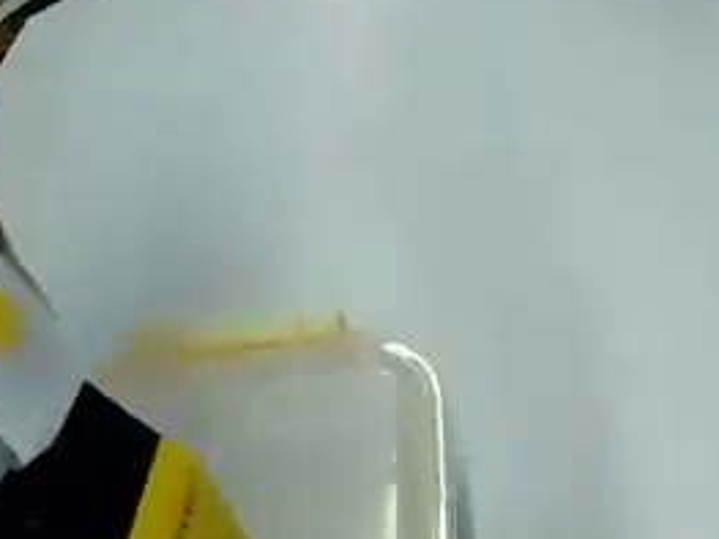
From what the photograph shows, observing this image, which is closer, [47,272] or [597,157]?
[597,157]

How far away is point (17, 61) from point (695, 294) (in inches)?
23.00

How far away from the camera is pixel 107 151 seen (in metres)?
0.337

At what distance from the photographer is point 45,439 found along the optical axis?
0.208 ft

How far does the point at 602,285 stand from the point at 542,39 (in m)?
0.171

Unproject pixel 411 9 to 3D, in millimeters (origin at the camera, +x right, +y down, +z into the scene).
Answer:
(36, -172, 350)

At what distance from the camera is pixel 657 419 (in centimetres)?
18.3

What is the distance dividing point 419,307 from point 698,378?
0.373 feet

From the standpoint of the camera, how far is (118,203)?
30.4cm

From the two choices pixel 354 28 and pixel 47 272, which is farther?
pixel 354 28

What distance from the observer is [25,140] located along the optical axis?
14.91 inches

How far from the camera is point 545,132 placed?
268 millimetres

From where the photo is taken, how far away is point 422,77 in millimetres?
307

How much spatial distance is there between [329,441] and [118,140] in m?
0.247

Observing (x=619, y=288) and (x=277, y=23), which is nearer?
(x=619, y=288)

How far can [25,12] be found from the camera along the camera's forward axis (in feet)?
2.506

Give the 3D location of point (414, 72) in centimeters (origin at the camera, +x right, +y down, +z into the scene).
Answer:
(3.1, -11.2, 31.0)
